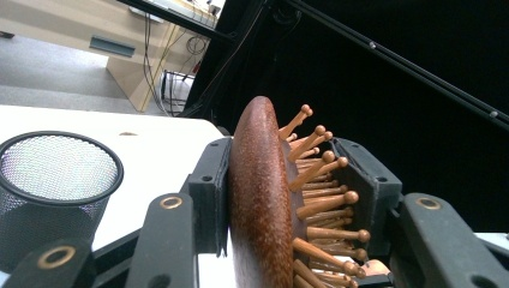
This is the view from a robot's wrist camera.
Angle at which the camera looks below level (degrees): 24°
